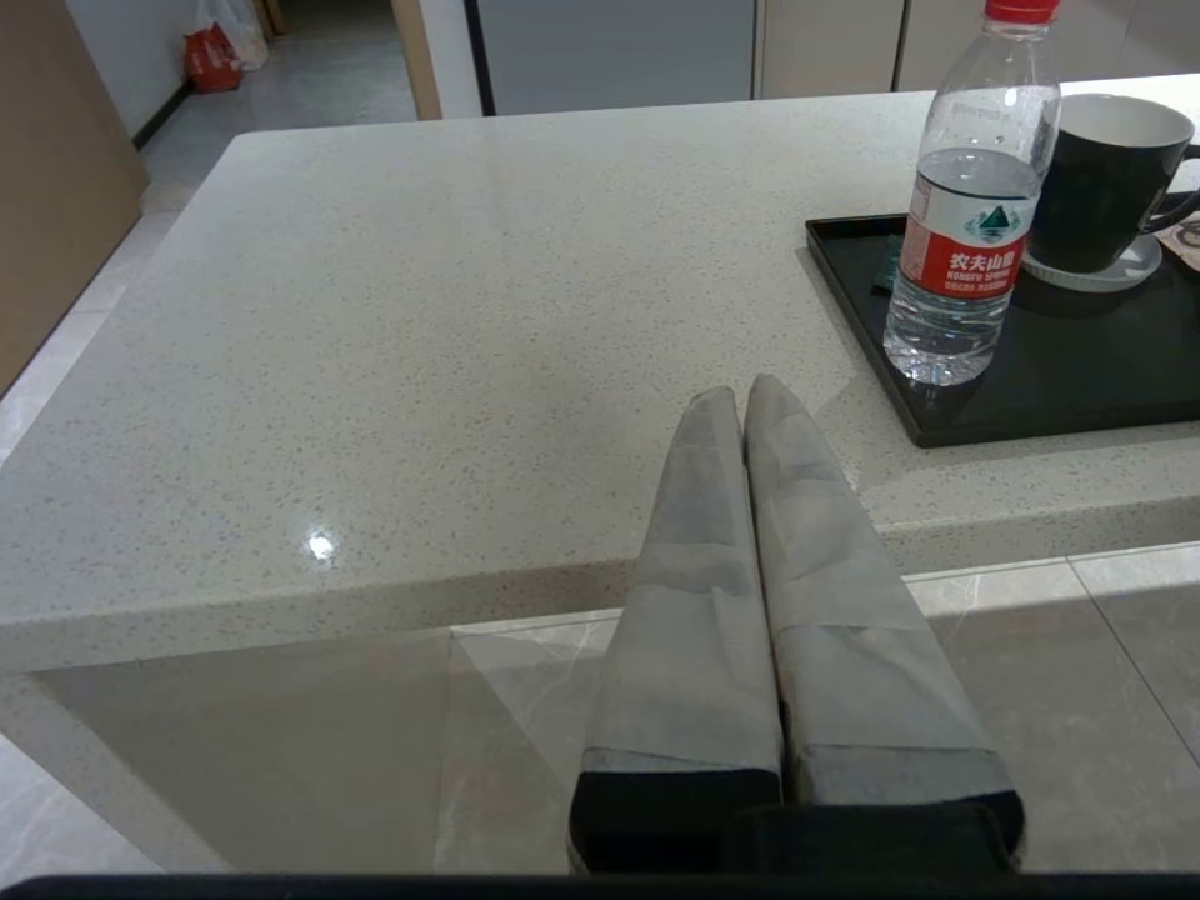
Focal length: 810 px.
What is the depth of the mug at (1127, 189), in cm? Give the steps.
Real span ≈ 10.7 cm
Opposite edges: (1110, 263), (1149, 102)
Span in the image = √((1149 − 1110)² + (263 − 102)²) = 166 px
Depth = focal length × real span ÷ span in the image = 810 × 10.7 ÷ 166 = 52.2 cm
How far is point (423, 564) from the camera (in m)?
0.384
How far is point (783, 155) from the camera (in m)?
0.747
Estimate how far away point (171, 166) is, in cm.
295.1
